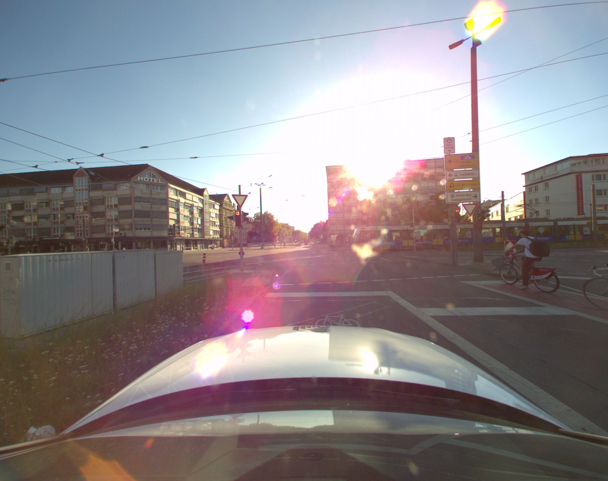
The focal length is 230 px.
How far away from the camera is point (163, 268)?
5222 mm

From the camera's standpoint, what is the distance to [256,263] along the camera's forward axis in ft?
53.4

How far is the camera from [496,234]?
2870cm

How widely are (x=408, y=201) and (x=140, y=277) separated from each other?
160 ft

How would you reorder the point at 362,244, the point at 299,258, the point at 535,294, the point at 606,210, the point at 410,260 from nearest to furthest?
the point at 535,294 < the point at 410,260 < the point at 299,258 < the point at 362,244 < the point at 606,210

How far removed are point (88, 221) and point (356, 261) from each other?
62540mm

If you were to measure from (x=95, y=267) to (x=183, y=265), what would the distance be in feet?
6.71

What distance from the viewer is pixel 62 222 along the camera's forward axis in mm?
51539

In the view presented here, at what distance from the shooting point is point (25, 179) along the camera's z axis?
56654 mm

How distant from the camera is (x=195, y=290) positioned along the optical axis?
17.1 feet

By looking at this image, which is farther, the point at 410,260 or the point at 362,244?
the point at 362,244

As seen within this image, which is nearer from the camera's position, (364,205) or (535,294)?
(535,294)

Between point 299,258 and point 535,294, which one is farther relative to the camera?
point 299,258

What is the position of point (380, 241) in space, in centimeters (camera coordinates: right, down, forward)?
(773, 27, 2445)

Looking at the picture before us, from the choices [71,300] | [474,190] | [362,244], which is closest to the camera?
[71,300]

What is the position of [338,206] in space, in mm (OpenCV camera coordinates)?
(7406, -7767, 55099)

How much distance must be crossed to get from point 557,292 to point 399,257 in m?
11.7

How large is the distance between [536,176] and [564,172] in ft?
21.2

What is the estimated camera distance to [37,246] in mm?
52093

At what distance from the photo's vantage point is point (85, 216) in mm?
50397

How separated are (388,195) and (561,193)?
107 ft

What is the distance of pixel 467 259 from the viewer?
15163 millimetres

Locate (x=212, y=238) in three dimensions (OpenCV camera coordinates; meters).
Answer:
(-31.75, -0.29, 75.08)
